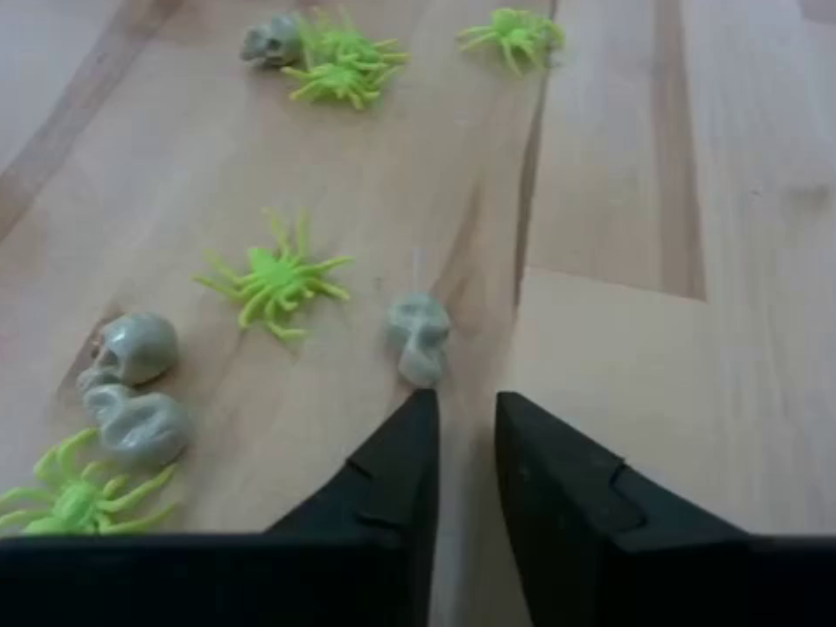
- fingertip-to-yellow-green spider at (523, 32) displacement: 2cm right, 8cm up, 10cm forward
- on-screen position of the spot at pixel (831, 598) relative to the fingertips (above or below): Below
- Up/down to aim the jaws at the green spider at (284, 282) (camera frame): Up
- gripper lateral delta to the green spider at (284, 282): 4cm left
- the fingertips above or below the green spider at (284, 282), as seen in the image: Below
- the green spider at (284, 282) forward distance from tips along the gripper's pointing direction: 2cm
